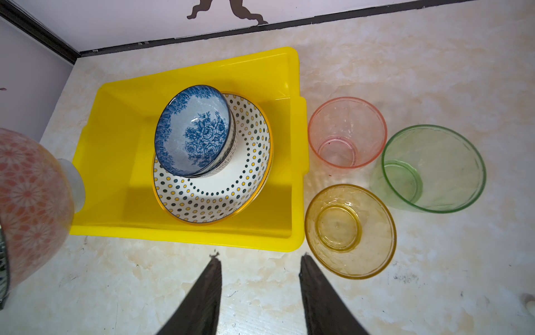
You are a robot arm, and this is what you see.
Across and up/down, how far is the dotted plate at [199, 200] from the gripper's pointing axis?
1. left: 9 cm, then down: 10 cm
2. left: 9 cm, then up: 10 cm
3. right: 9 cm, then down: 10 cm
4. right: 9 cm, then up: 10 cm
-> 1. left: 9 cm, then down: 10 cm
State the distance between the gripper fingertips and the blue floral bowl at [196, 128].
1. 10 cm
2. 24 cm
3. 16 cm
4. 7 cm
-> 2. 24 cm
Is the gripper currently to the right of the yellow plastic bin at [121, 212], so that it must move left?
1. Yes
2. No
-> 1. Yes
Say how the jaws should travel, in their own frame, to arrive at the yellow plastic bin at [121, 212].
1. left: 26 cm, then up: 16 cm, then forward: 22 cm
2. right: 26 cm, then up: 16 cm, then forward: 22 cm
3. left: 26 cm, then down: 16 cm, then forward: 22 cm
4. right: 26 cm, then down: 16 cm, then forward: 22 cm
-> 3. left: 26 cm, then down: 16 cm, then forward: 22 cm
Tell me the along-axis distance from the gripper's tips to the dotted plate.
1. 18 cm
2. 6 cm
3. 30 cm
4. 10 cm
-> 1. 18 cm
